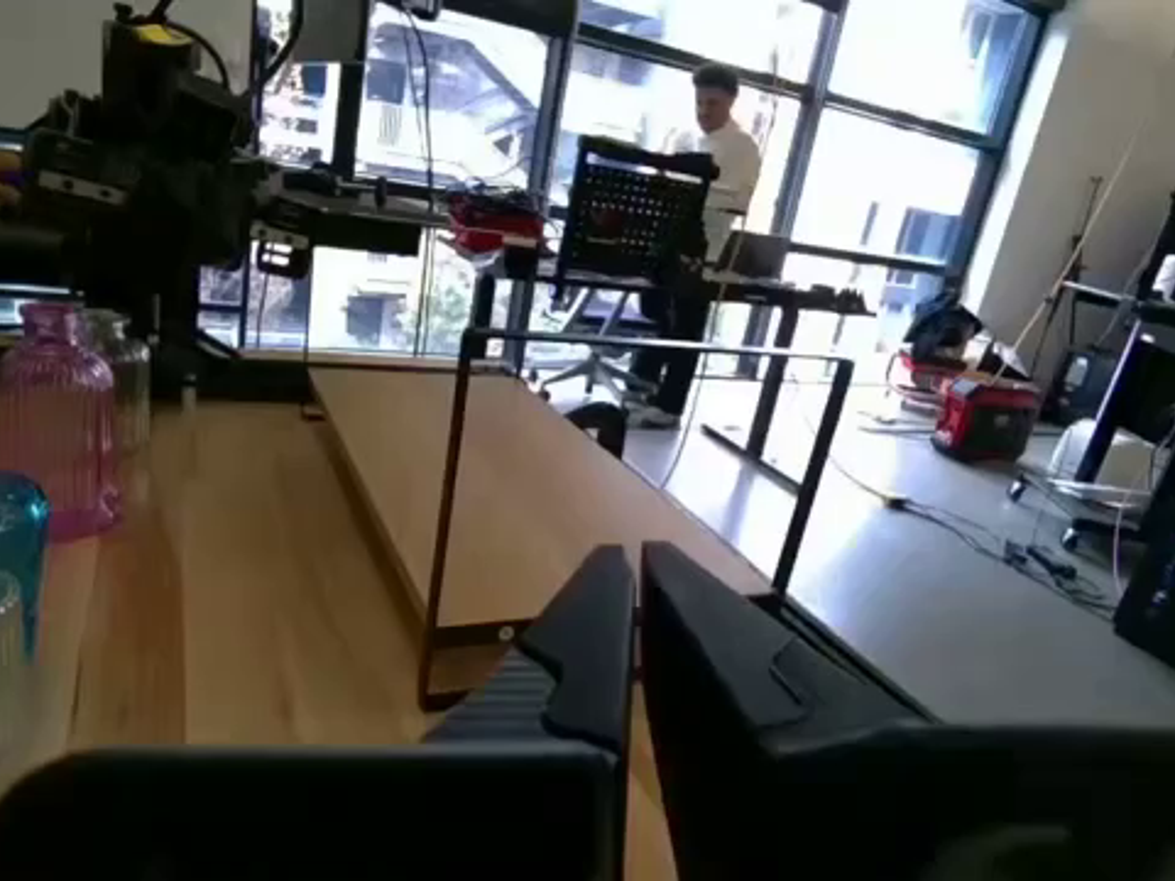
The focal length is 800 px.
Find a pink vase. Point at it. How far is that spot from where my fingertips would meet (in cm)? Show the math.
Where the fingertips would meet: pixel (634, 577), depth ≈ 10.9 cm
Pink vase: pixel (50, 382), depth ≈ 40.6 cm
Forward = object depth - fingertip depth = 40.6 - 10.9 = 29.7 cm
Right of the fingertips ≈ -27.2 cm
Down from the fingertips ≈ -4.9 cm
Straight-line distance = √(forward² + right² + down²) = √(29.7² + (-27.2)² + (-4.9)²) = 40.6 cm
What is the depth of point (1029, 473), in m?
3.938
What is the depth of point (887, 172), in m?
4.536
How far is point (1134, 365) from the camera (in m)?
3.517
